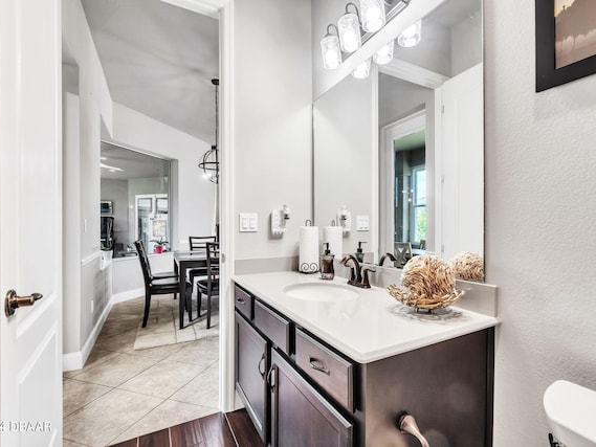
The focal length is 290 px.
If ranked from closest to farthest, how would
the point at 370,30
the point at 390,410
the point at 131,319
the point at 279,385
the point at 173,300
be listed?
the point at 390,410
the point at 279,385
the point at 370,30
the point at 131,319
the point at 173,300

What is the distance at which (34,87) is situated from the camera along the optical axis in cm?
104

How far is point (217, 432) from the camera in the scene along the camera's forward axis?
1.66 meters

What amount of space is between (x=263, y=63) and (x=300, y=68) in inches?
11.3

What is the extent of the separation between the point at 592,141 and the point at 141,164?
17.1ft

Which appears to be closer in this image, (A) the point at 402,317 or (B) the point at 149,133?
(A) the point at 402,317

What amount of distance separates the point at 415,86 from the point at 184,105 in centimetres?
365

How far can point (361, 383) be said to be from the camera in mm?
779

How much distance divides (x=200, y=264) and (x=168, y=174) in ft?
8.46

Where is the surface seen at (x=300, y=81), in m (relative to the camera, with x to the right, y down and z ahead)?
(0.02, -1.00, 2.07)

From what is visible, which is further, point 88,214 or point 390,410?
point 88,214

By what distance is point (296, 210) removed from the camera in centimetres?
204

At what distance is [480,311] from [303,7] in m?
2.19

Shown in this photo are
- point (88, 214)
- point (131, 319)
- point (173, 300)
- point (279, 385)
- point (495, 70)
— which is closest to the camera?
point (495, 70)

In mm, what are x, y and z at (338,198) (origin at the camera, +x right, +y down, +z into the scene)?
(269, -163, 1919)

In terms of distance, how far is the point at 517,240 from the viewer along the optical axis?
95 centimetres

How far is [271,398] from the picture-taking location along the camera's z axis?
130 centimetres

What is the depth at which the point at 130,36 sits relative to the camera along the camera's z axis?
272 cm

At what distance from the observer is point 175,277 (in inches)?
146

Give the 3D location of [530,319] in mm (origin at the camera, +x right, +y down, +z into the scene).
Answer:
(740, 307, 922)

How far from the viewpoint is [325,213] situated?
2.00 metres

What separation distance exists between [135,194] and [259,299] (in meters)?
4.15

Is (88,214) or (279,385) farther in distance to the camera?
(88,214)
